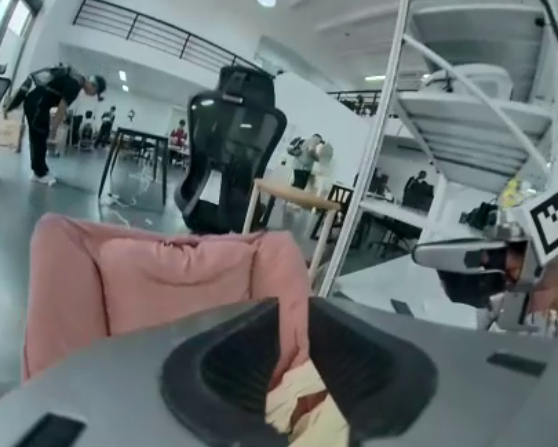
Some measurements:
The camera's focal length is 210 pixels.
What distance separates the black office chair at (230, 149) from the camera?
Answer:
Approximately 37.7 inches.
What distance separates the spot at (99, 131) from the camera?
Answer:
Approximately 193.1 inches.
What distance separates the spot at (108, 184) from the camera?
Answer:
Approximately 88.4 inches.
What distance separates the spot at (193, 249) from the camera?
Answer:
Approximately 19.5 inches.
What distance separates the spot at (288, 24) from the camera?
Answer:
Approximately 205.2 inches.
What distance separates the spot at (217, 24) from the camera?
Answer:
Approximately 166.0 inches.
